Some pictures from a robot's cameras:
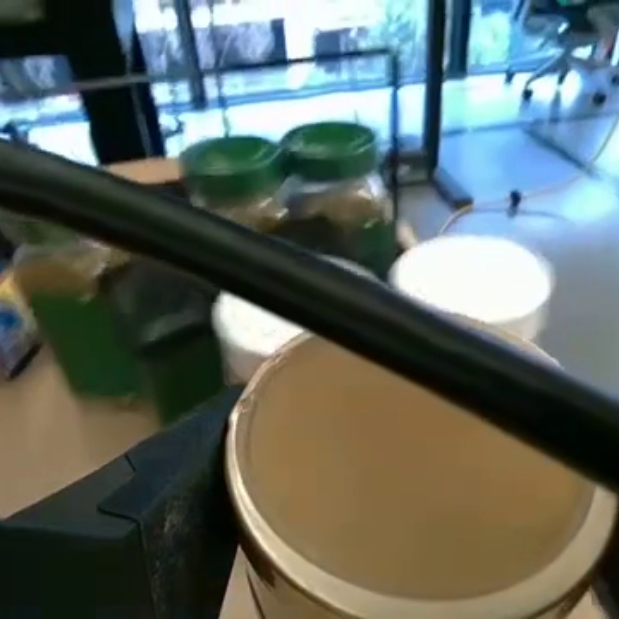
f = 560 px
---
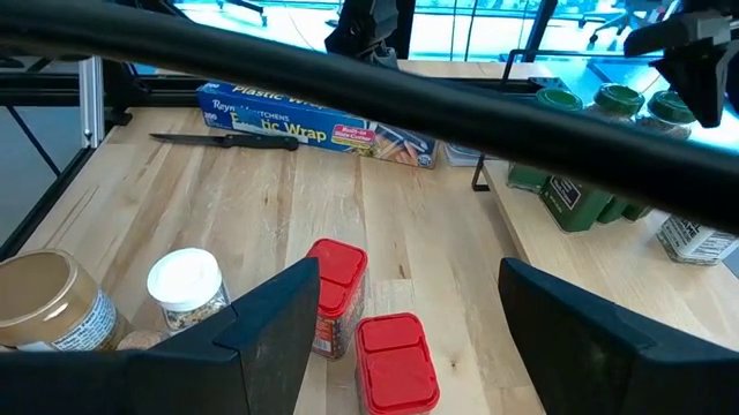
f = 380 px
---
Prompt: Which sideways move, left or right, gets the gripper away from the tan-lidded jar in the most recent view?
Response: Right.

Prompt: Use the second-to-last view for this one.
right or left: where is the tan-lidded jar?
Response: Right.

